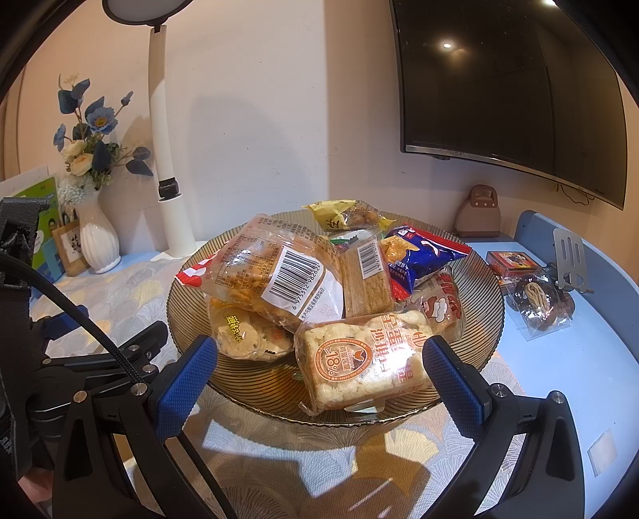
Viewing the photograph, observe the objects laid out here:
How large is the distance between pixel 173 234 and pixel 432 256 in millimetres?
369

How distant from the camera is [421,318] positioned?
0.131 metres

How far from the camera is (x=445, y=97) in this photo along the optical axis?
0.230m

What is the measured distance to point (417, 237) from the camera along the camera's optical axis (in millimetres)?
199

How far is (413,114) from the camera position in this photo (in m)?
0.247

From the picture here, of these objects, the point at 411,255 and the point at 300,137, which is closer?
the point at 411,255

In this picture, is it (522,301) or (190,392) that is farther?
(522,301)

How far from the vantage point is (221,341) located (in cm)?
14.8

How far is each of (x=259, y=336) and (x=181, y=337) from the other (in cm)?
5.4

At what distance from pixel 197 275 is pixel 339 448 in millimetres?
141

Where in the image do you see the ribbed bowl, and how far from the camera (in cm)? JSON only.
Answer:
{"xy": [485, 304], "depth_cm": 14.5}

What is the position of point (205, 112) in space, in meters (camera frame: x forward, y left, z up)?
(0.320, 0.187, 0.261)

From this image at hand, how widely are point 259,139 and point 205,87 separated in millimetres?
144

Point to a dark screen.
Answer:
(507, 79)

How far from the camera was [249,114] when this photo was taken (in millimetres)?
330

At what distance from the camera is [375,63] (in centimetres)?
28.5

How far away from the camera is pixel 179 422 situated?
0.064 m

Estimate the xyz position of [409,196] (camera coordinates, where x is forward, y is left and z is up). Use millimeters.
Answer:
(405, -168, 127)

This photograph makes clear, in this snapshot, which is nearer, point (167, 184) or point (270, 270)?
point (270, 270)
